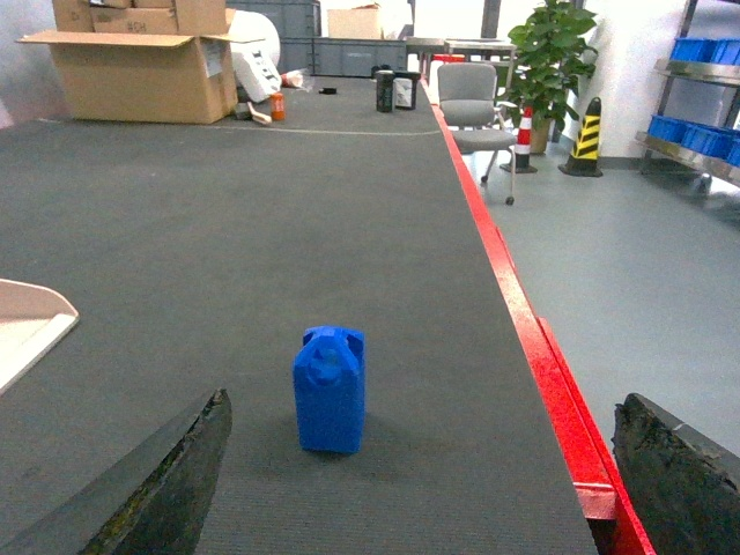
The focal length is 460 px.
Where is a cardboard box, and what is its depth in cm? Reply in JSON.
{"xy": [109, 20], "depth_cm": 134.4}
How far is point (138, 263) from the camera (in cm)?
63.1
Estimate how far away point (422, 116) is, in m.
1.70
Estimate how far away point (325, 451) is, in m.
0.35
